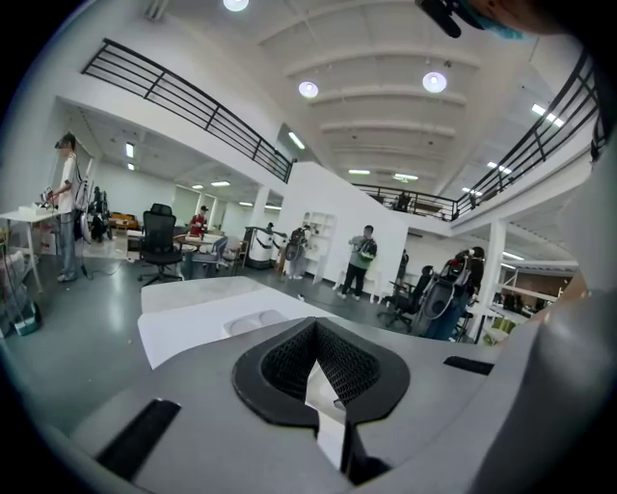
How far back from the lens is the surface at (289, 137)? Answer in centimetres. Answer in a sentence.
In this image, the depth of the surface at (289, 137) is roughly 598.5 cm.
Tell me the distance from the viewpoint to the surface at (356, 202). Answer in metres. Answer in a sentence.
The distance between the lens and the surface at (356, 202) is 4.031 m.
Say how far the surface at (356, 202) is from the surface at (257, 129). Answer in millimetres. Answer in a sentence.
The distance from the surface at (356, 202) to the surface at (257, 129) is 3760 mm.
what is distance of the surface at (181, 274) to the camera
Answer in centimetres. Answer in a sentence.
Seen from the camera, the surface at (181, 274) lies at a depth of 220.4 cm.
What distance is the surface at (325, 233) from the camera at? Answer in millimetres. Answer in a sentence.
The surface at (325, 233) has a depth from the camera of 4276 mm.
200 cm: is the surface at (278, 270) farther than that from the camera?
Yes.
